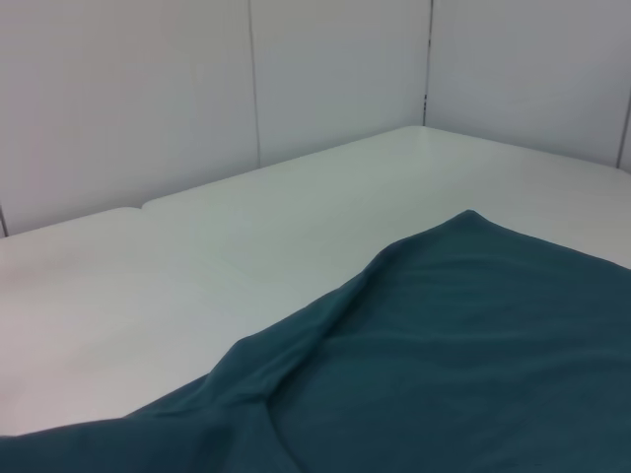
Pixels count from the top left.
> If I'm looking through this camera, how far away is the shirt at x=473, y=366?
about 46.5 cm
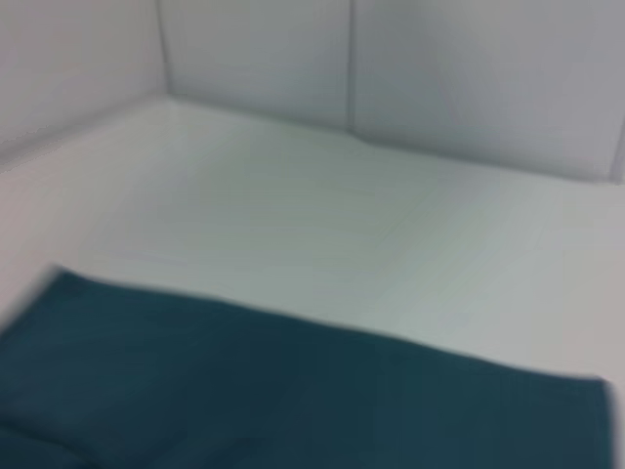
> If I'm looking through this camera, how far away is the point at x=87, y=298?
about 58.9 cm
